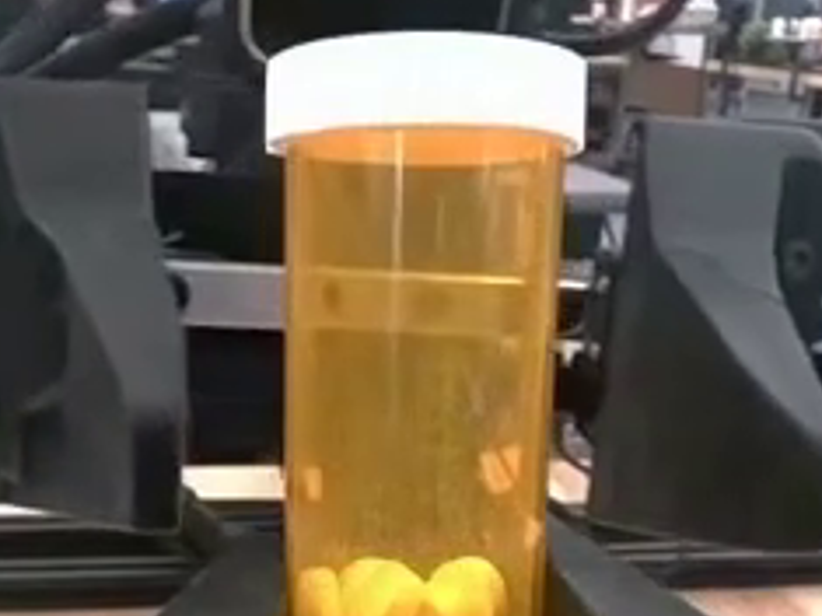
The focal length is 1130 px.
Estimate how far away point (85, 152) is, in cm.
14.4
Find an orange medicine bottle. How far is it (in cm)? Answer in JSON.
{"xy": [424, 120], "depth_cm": 8.7}
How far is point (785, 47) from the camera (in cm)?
490.6
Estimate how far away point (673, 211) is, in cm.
14.6
